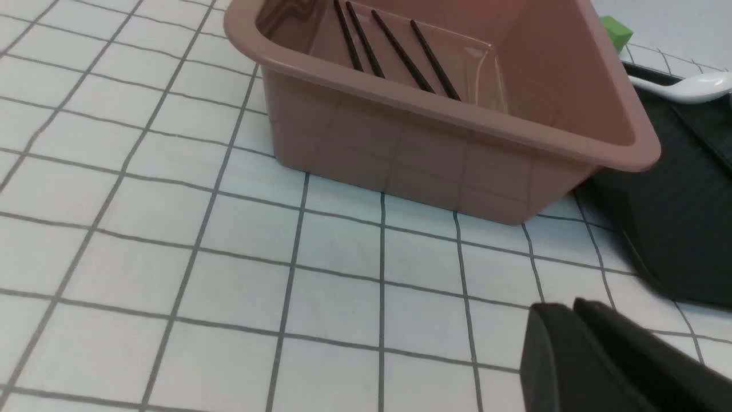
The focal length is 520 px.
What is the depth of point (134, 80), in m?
0.332
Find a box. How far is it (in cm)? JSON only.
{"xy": [434, 149], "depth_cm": 27.2}
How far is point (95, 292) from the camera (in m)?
0.227
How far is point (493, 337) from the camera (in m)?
0.267
